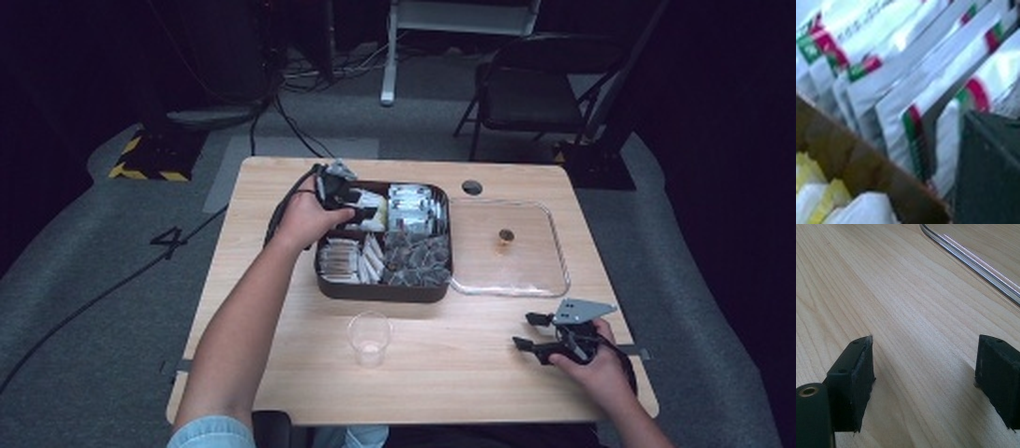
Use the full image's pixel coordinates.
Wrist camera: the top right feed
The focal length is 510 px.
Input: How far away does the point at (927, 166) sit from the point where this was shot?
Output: 0.179 meters
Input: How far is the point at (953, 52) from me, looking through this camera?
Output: 0.188 meters
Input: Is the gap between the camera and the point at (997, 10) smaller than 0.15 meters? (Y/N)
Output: N
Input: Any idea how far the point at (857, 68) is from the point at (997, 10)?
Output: 0.064 meters
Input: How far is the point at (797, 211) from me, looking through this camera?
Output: 0.169 meters
